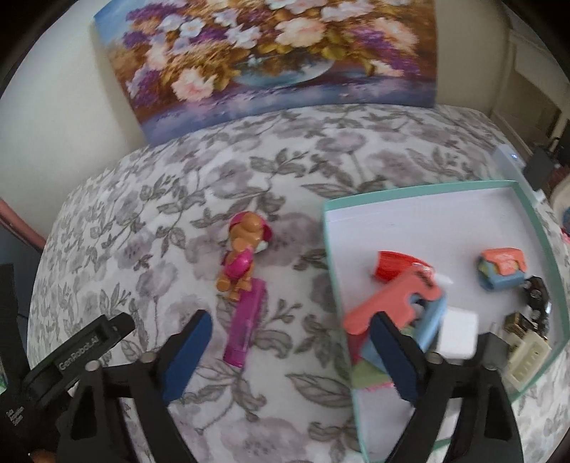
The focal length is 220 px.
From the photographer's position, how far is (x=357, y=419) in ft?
0.367

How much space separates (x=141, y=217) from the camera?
0.904ft

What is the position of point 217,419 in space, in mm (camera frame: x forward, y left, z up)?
(147, 65, -154)

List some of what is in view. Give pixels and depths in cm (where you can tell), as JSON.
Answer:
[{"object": "teal-rimmed white box", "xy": [534, 221]}, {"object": "flower painting", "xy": [271, 61]}, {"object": "white block", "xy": [458, 337], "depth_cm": 11.7}, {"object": "flowered blanket", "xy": [200, 185], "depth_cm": 27.5}]

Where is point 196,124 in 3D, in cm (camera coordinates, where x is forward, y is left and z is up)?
(34.5, 18.0, 24.6)

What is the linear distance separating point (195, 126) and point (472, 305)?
504mm

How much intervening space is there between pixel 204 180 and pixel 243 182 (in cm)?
6.6

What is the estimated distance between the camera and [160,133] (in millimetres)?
351

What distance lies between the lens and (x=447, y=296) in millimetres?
158

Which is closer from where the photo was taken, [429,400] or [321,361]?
[429,400]

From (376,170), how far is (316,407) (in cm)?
25.7

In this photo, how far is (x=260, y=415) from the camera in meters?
0.147

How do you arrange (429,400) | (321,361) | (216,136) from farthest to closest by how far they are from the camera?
(216,136), (321,361), (429,400)

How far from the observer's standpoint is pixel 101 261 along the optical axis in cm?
25.7

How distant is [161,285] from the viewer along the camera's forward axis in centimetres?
21.8

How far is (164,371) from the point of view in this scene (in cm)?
6.1

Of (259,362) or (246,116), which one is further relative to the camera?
(246,116)

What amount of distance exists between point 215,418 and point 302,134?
361mm
